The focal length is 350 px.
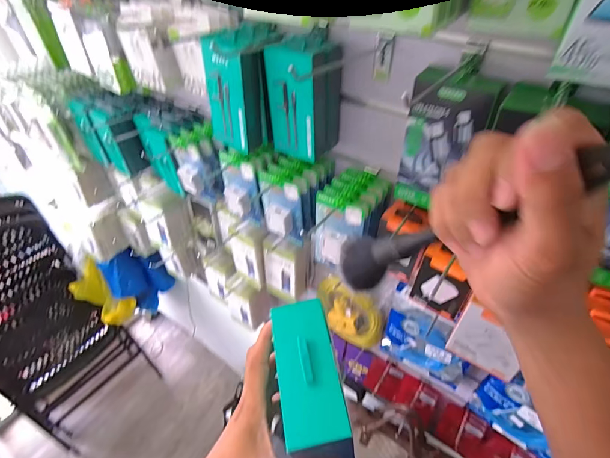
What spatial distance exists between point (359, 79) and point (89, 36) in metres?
0.54

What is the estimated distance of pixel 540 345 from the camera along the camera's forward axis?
0.21 meters

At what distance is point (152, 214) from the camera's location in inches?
35.50

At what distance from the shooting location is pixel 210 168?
69.4 centimetres

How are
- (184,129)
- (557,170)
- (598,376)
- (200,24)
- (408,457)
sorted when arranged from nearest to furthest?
(557,170), (598,376), (200,24), (184,129), (408,457)

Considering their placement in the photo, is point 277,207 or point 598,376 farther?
point 277,207

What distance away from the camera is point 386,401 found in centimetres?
95.8

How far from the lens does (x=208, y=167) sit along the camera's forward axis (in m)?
0.69

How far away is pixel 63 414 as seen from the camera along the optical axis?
161.9cm

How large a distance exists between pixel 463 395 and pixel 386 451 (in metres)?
0.34

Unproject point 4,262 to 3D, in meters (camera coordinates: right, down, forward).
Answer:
(-1.163, 0.131, 1.363)

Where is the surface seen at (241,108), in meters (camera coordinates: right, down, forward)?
(-0.093, -0.178, 0.516)

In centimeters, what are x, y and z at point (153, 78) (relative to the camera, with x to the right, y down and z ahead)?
(-25.6, -25.4, 59.5)

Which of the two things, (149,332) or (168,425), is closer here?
(168,425)

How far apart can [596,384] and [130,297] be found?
1541mm

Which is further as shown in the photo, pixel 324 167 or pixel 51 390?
pixel 51 390

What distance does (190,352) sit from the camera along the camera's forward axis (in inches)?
79.28

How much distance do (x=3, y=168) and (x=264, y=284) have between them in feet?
3.83

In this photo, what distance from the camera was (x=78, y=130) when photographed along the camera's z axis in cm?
89.6

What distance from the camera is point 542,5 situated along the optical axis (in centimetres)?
28.9

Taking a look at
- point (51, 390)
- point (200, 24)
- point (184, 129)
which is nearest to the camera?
point (200, 24)

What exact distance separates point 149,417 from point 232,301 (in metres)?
1.20

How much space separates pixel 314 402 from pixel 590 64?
0.967 ft
